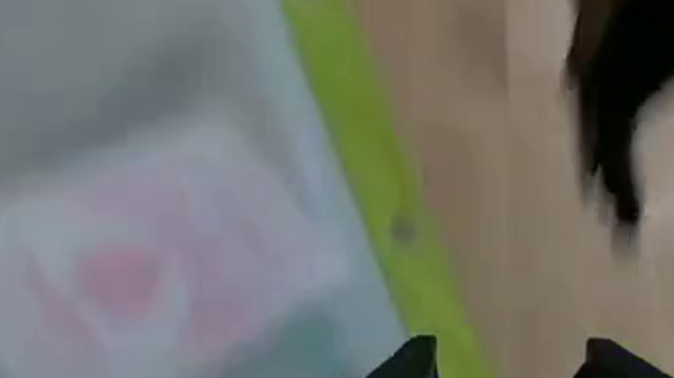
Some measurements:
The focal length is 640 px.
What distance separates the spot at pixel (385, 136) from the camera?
The scene depth at the spot at pixel (385, 136) is 25.5 centimetres.

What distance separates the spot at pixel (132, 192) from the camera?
The scene depth at the spot at pixel (132, 192) is 19.9 centimetres.

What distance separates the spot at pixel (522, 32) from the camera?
The scene depth at the spot at pixel (522, 32) is 33.0 centimetres.

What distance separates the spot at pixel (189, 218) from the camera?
The scene depth at the spot at pixel (189, 218) is 19.8 centimetres.

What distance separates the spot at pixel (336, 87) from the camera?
The scene depth at the spot at pixel (336, 87) is 26.2 centimetres.

